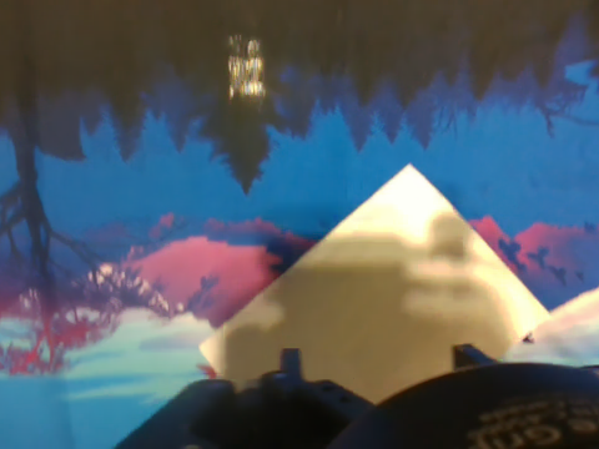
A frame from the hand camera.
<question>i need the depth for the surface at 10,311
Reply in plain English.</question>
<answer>In this image, the depth of the surface at 10,311 is roughly 41.8 centimetres.</answer>
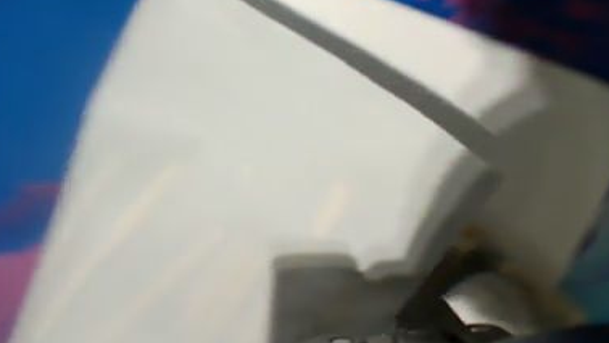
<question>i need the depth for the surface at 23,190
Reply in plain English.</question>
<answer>In this image, the depth of the surface at 23,190 is roughly 26.9 centimetres.</answer>
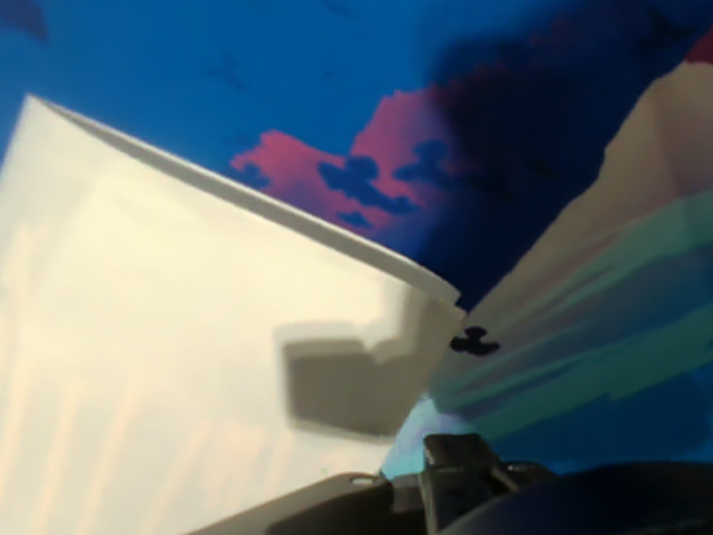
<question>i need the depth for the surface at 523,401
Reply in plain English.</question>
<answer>In this image, the depth of the surface at 523,401 is roughly 28.9 centimetres.</answer>
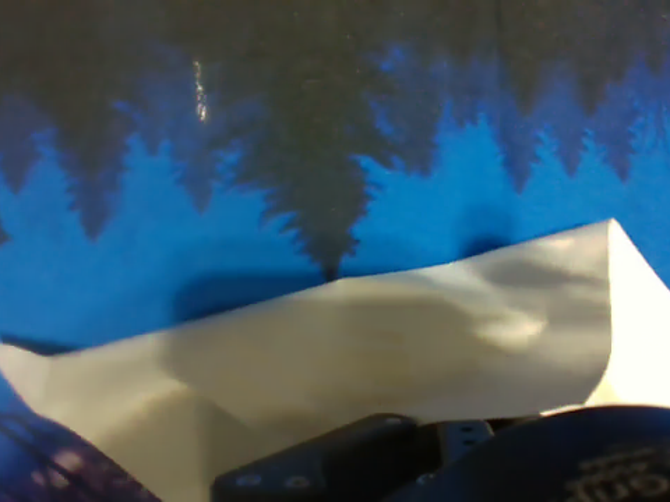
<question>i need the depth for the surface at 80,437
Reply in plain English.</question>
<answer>In this image, the depth of the surface at 80,437 is roughly 24.4 centimetres.</answer>
